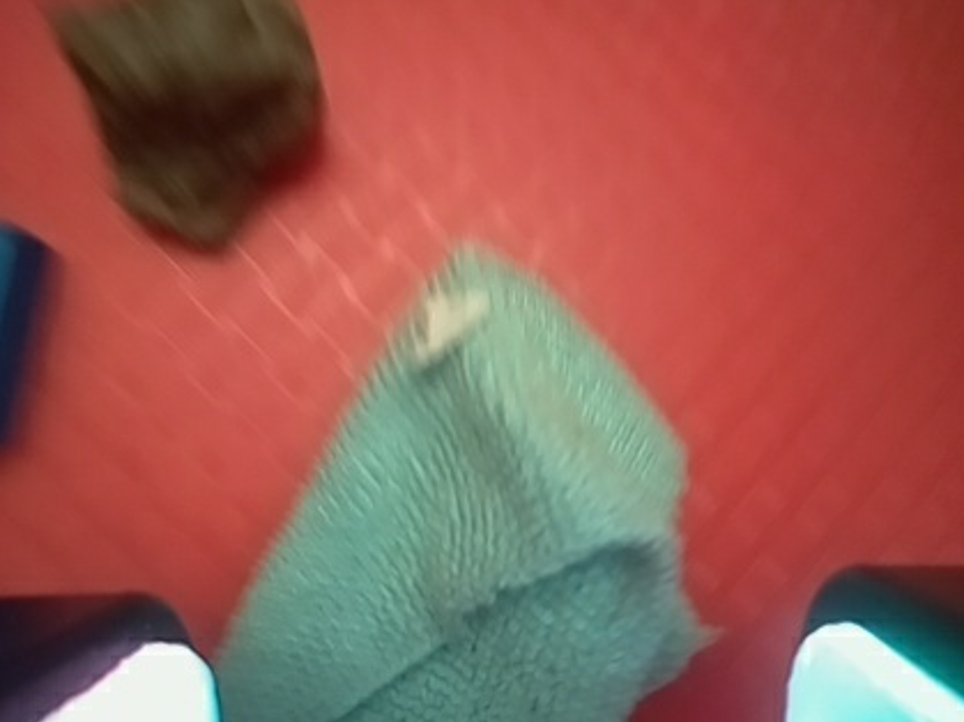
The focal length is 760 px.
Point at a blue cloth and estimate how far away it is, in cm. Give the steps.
Location: (470, 594)
Edges: (292, 520), (631, 712)
Apparent size = √((631 − 292)² + (712 − 520)²) = 390 px
Actual size ≈ 5.4 cm
Depth = focal length × actual size / apparent size = 760 × 5.4 / 390 = 10.5 cm
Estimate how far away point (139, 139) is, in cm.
9.0
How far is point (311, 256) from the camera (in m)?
0.109
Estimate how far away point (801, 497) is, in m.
0.118
